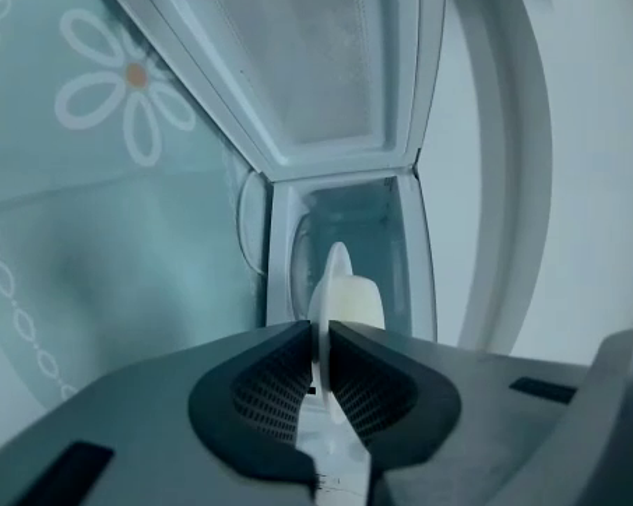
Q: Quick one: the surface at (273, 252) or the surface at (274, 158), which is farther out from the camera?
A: Looks like the surface at (273, 252).
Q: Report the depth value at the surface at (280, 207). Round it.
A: Roughly 13 in from the viewpoint.
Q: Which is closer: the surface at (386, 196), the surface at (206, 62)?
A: The surface at (206, 62), it seems.
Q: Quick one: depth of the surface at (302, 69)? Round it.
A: Around 6 in.
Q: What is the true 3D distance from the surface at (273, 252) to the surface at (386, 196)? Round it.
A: I'd say 9 in.
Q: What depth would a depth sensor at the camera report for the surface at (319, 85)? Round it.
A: I'd estimate 7 in.
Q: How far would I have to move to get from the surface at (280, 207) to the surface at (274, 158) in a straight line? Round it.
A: My estimate is 3 in.
